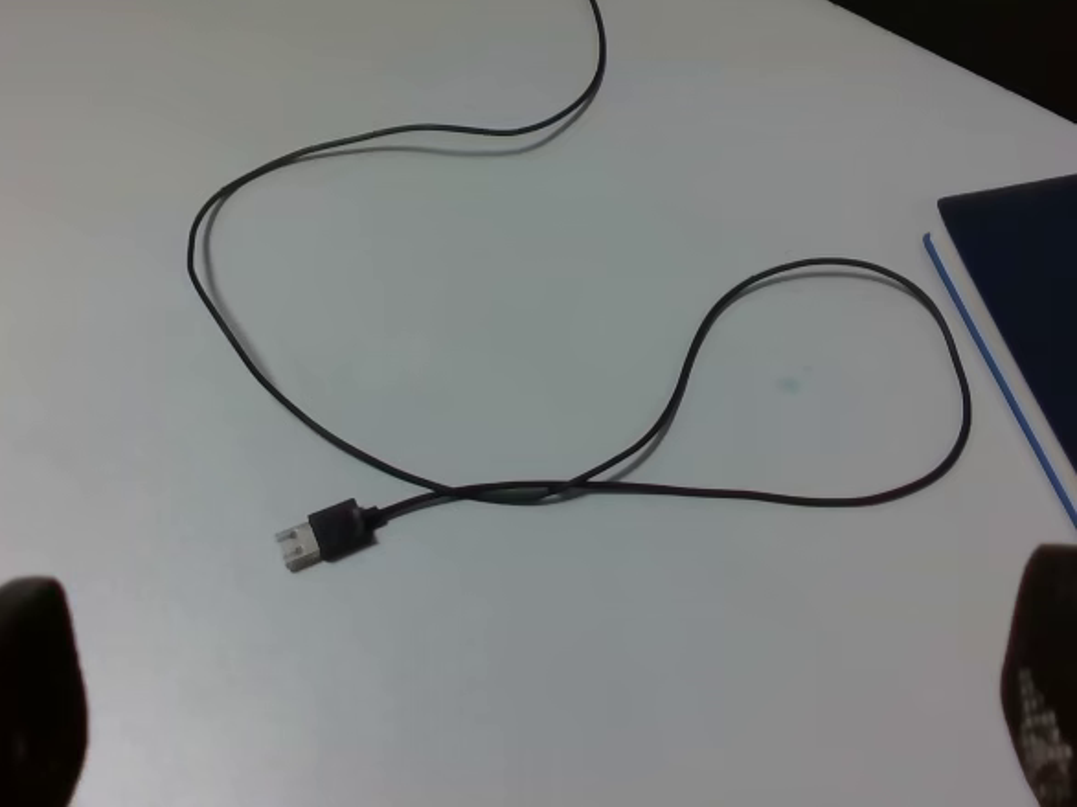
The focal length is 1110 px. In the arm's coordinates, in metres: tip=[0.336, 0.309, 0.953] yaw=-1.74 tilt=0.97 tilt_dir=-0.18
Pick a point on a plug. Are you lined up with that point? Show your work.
Plug: pixel (320, 535)
Where the gripper would land if lowered vertically: below the image
Gap right in the image ≈ -0.058 m
Gap up in the image ≈ 0.106 m
Image right, in the arm's axes = (cos(yaw), sin(yaw)) = (cos(-1.74), sin(-1.74)) = (-0.168, -0.986)
Image up, in the arm's axes = (-sin(yaw), cos(yaw)) = (0.986, -0.168)
Move = gap right * image right + gap up * image up = -0.058 * (-0.168, -0.986) + 0.106 * (0.986, -0.168) = (0.114, 0.039) m
New position = tip + move = (0.336, 0.309) + (0.114, 0.039) = (0.450, 0.348) m
Length of the move = sqrt(0.114^2 + 0.039^2) = 0.120 m
Lined up (within 0.02 m)? 0.120 >= 0.02, so no
